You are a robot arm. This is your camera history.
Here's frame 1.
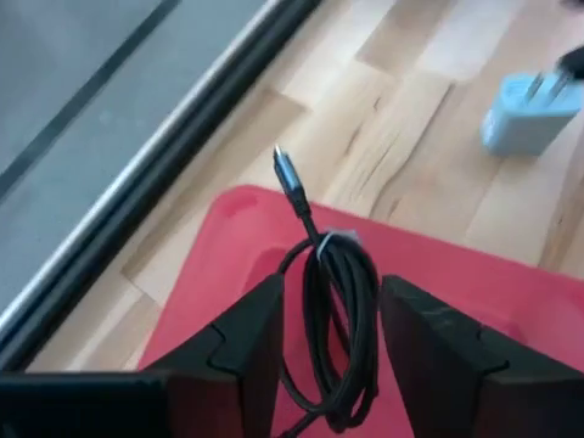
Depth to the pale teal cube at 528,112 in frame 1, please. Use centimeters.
Depth: 22 cm.
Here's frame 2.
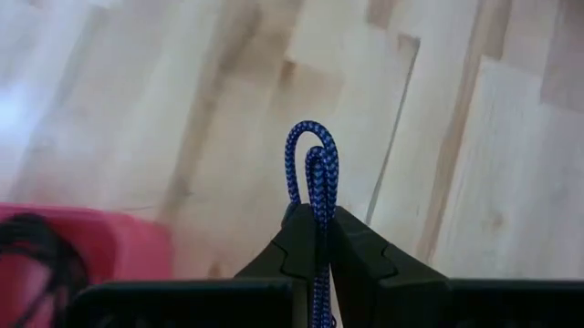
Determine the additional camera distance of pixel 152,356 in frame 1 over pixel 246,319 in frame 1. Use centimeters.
10 cm, approximately.
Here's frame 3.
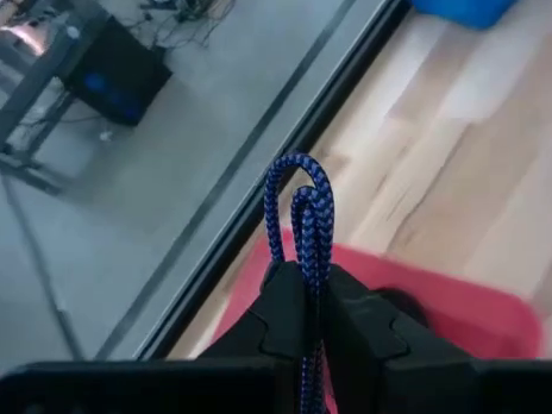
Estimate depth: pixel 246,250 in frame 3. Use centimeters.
Maybe 38 cm.
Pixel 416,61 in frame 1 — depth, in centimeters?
Around 29 cm.
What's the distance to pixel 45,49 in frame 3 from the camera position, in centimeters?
That's 210 cm.
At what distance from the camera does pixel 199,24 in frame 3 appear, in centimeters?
About 267 cm from the camera.
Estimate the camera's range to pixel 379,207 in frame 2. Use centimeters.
Depth: 19 cm.
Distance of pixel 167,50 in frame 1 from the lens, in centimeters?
Roughly 151 cm from the viewpoint.
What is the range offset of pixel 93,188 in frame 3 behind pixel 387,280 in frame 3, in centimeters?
Pixel 93,188 in frame 3 is farther by 212 cm.
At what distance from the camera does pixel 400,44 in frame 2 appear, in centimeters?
It's roughly 21 cm from the lens.
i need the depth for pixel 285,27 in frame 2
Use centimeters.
Approximately 21 cm.
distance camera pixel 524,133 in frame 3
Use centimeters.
Roughly 28 cm.
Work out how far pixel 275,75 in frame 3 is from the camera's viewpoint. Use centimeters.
It's roughly 197 cm from the lens.
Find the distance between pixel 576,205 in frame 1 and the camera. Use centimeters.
It's roughly 24 cm from the lens.
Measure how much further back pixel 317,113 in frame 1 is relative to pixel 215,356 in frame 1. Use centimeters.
Pixel 317,113 in frame 1 sits 23 cm further back.
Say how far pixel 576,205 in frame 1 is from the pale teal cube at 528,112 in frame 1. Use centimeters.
roughly 7 cm
